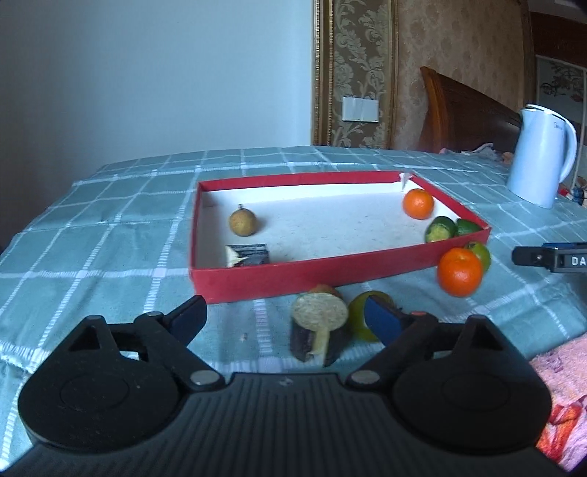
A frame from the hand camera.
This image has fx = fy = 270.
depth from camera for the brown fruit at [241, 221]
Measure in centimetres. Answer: Estimated at 27.2 cm.
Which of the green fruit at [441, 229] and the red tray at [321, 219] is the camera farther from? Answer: The red tray is deeper.
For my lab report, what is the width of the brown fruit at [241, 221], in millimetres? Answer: About 30 mm, judging by the image.
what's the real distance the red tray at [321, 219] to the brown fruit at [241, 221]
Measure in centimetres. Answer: It comes to 9.9 cm.
